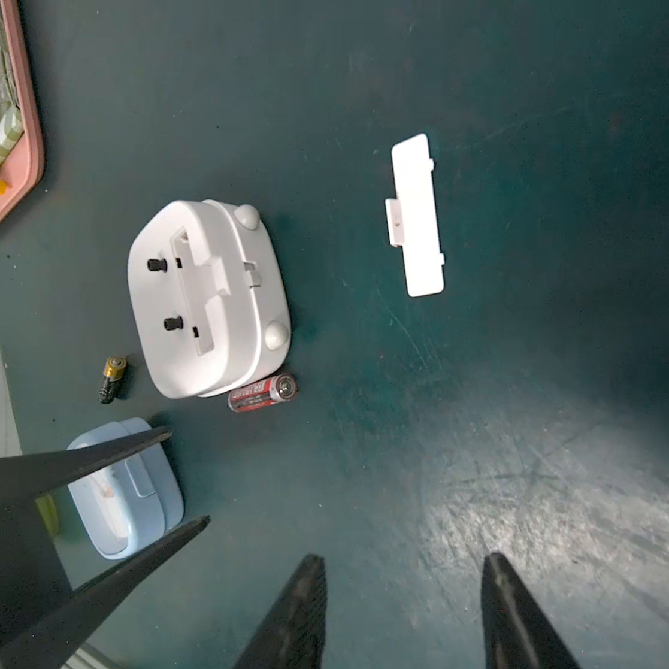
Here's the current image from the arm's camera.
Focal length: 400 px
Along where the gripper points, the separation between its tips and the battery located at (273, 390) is 11.9cm.
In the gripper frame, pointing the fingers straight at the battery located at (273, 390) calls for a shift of 6.4cm left and 2.4cm down.
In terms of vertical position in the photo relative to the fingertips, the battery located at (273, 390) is further up.
